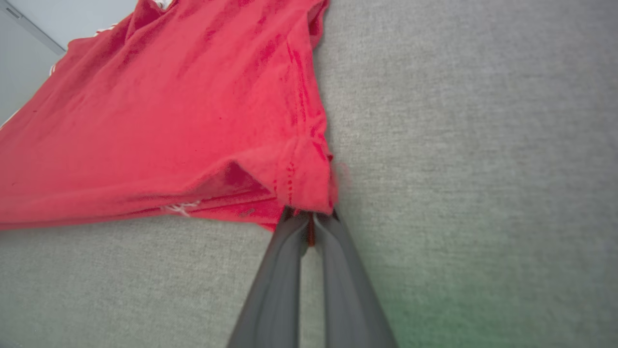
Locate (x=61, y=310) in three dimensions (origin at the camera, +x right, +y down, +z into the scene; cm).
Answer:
(-13.7, 7.7, 12.2)

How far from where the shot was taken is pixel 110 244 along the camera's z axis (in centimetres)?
13.0

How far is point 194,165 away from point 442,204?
0.415ft

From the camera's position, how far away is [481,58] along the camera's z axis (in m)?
0.114

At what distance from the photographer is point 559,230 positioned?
78mm

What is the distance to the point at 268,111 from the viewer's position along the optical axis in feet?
0.426

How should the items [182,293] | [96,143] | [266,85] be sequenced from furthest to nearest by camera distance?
[96,143], [266,85], [182,293]

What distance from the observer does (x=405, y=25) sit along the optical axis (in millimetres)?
138

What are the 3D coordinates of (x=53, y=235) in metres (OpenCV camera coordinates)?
(-0.169, 0.043, 0.148)

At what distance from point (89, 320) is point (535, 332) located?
0.632ft

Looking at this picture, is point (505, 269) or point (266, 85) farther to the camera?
point (266, 85)

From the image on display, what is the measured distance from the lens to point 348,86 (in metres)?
0.127

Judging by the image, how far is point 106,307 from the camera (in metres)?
0.115

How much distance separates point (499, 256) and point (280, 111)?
0.112 meters

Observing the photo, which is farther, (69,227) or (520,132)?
(69,227)

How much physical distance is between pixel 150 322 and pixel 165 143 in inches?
3.99

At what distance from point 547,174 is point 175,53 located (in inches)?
10.13

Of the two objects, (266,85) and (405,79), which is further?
(266,85)

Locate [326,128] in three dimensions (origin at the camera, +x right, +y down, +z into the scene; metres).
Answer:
(0.009, -0.021, 0.117)

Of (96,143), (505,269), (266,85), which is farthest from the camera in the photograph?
(96,143)

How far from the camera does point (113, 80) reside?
0.219m

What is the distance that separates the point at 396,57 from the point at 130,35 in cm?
29.4

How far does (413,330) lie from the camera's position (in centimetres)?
7.9
